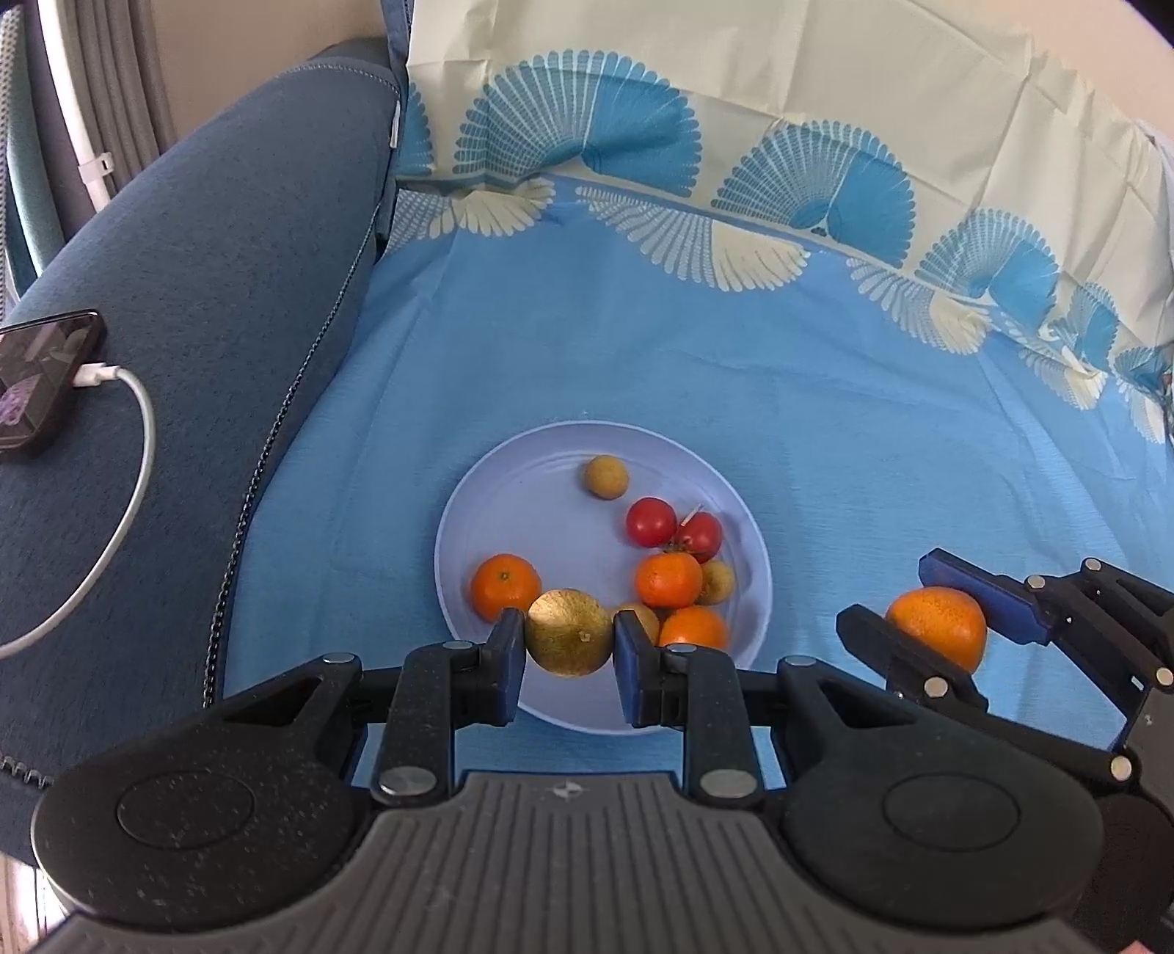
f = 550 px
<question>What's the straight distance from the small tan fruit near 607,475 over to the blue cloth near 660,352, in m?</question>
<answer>0.146 metres</answer>
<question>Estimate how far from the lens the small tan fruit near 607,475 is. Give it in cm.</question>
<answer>33.4 centimetres</answer>
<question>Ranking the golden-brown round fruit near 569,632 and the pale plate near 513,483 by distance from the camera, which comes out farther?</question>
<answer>the pale plate</answer>
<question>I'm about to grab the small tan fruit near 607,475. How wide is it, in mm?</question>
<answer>28 millimetres</answer>
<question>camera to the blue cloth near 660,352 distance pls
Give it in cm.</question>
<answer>42.6 centimetres</answer>
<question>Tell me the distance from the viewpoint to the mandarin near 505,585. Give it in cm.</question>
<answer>27.5 centimetres</answer>
